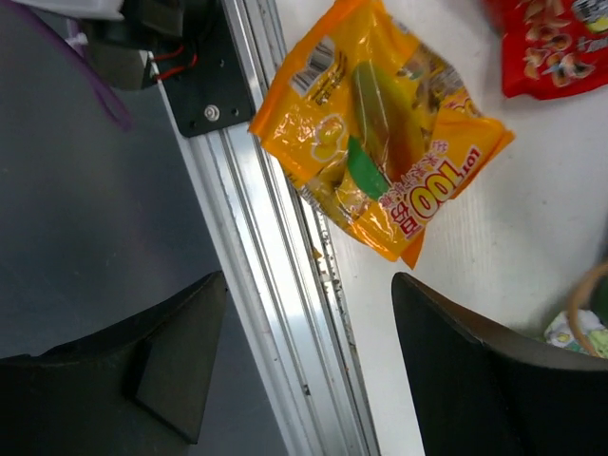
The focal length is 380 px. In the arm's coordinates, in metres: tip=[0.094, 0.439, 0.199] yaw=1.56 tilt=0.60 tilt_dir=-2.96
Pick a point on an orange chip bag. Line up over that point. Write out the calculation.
Orange chip bag: at (372, 125)
Going straight down, the gripper lands at: (335, 202)
Gap right in the picture ≈ 0.025 m
Gap up in the picture ≈ 0.057 m
Picture right, in the arm's axes = (cos(yaw), sin(yaw)) = (cos(1.56), sin(1.56)) = (0.011, 1.000)
Picture up, in the arm's axes = (-sin(yaw), cos(yaw)) = (-1.000, 0.011)
Move = gap right · picture right + gap up · picture up = 0.025 · (0.011, 1.000) + 0.057 · (-1.000, 0.011) = (-0.057, 0.026) m
Target = tip + move = (0.094, 0.439) + (-0.057, 0.026) = (0.037, 0.465) m
Length of the move = √((-0.057)² + 0.026²) = 0.063 m
Lined up to begin with (within 0.02 m)? 0.063 ≥ 0.02, so no
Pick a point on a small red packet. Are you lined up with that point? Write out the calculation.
Small red packet: at (556, 38)
Going straight down, the gripper lands at: (335, 202)
Gap right in the picture ≈ 0.146 m
Gap up in the picture ≈ 0.115 m
Picture right, in the arm's axes = (cos(yaw), sin(yaw)) = (cos(1.56), sin(1.56)) = (0.011, 1.000)
Picture up, in the arm's axes = (-sin(yaw), cos(yaw)) = (-1.000, 0.011)
Move = gap right · picture right + gap up · picture up = 0.146 · (0.011, 1.000) + 0.115 · (-1.000, 0.011) = (-0.113, 0.147) m
Target = tip + move = (0.094, 0.439) + (-0.113, 0.147) = (-0.019, 0.586) m
Length of the move = √((-0.113)² + 0.147²) = 0.185 m
Lined up (within 0.02 m)? 0.185 ≥ 0.02, so no
